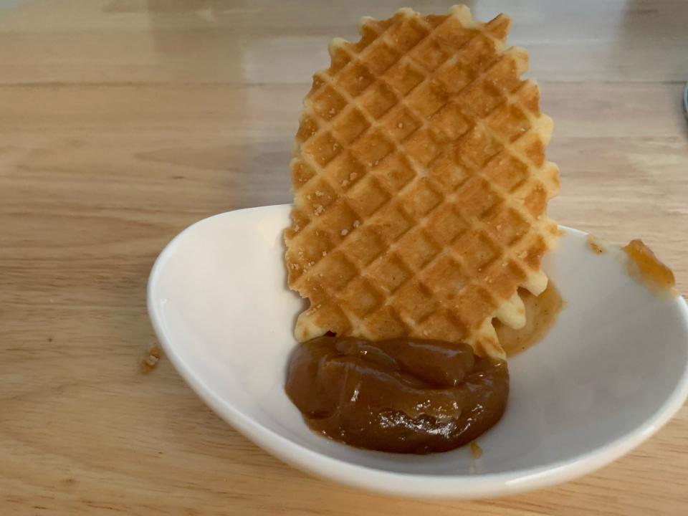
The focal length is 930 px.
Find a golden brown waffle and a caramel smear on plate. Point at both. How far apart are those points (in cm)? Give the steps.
Golden brown waffle: pixel (420, 183), depth ≈ 22.5 cm
Caramel smear on plate: pixel (533, 320), depth ≈ 22.0 cm
Difference in the image plane ≈ 4.2 cm
Depth difference = 22.5 − 22.0 = 0.5 cm
Total distance = √(difference in the image plane² + depth difference²) = √(4.2² + 0.5²) = 4.2 cm
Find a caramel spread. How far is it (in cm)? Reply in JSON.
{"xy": [398, 392], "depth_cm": 19.1}
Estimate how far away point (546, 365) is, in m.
0.21
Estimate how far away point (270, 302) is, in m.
0.22
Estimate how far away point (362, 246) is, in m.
0.23
